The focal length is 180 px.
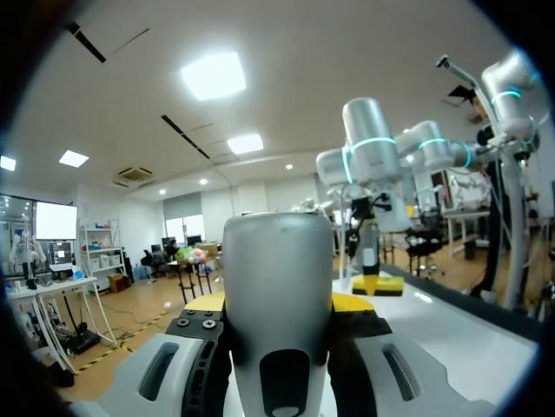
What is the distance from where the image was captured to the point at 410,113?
2.399 m

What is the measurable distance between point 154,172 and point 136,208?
1.711 metres

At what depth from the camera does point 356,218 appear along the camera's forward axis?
327mm

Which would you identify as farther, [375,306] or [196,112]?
[196,112]

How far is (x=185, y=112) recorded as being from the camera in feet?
6.460

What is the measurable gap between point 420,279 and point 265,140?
3335 millimetres

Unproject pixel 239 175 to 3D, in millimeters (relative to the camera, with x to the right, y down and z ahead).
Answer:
(-1006, -860, 4734)

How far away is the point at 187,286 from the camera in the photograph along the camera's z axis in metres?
3.020

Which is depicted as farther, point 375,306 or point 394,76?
point 394,76

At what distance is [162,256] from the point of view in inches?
167.16

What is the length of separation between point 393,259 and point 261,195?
3728mm

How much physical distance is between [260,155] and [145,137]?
8.161ft

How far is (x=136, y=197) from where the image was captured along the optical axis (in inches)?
167.81

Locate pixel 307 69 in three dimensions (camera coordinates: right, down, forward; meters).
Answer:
(0.328, -1.579, 1.619)

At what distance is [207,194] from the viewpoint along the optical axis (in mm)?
5148

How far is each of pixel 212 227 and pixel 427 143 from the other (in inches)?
206.33

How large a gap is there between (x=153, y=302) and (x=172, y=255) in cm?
199.7

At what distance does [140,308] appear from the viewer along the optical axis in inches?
76.83

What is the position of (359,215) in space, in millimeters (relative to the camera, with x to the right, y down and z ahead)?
(153, 13, 321)

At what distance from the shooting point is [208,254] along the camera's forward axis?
243.9 cm

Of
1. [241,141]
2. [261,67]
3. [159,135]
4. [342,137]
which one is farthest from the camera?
[342,137]

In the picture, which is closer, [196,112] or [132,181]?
[196,112]

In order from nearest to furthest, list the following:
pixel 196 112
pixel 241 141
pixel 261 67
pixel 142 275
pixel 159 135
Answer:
1. pixel 261 67
2. pixel 196 112
3. pixel 159 135
4. pixel 241 141
5. pixel 142 275
